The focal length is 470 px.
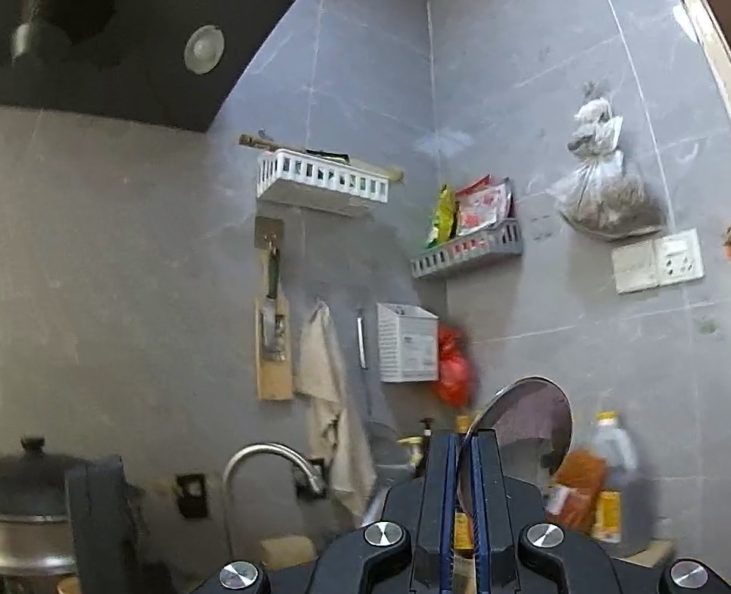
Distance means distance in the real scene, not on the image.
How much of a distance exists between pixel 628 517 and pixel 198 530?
737mm

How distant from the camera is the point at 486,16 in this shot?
1.11 meters

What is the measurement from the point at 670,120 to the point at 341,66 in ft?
2.61

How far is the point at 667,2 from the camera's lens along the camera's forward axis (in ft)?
2.20

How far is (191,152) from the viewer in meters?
0.85

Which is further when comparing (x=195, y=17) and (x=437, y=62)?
(x=437, y=62)

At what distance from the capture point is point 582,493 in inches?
25.90

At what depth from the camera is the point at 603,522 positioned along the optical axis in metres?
0.63

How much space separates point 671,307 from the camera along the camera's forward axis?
670mm

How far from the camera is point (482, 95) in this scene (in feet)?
3.62

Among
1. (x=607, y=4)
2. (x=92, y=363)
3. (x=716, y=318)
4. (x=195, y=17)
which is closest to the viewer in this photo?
(x=195, y=17)

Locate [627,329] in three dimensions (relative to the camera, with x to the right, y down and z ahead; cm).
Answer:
(46.6, 5.6, 73.9)

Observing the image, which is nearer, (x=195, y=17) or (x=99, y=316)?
(x=195, y=17)

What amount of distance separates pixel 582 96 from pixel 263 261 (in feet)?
2.43

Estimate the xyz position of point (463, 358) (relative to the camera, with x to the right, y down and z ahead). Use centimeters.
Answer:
(23.2, 14.7, 108.4)

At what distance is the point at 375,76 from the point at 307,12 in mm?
267

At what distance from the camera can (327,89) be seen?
1068 millimetres

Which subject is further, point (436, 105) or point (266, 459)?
point (436, 105)

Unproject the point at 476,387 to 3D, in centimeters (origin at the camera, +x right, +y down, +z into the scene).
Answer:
(25.5, 21.0, 104.3)

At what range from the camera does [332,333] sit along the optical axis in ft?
3.00

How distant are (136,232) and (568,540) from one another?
852 mm

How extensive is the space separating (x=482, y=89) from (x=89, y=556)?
1228mm

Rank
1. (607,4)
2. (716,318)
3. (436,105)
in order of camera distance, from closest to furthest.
(716,318)
(607,4)
(436,105)
